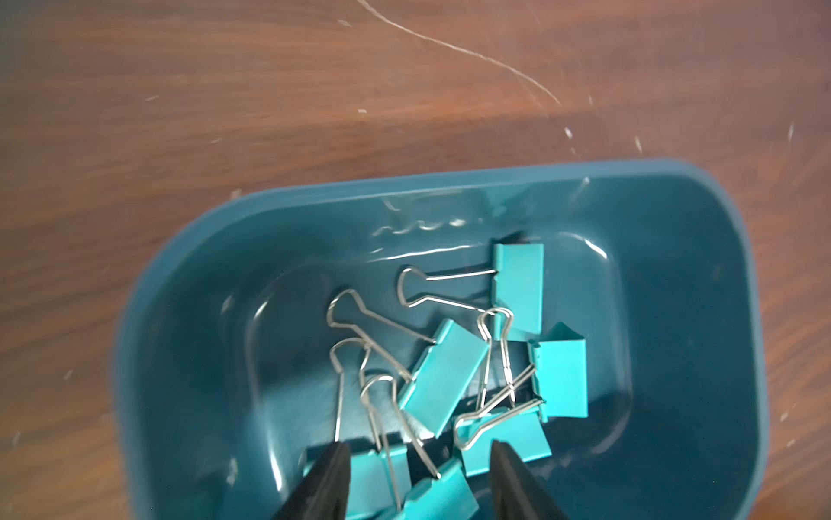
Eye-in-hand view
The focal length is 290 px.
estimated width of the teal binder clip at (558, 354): 31 millimetres.
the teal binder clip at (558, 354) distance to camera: 167 millimetres.
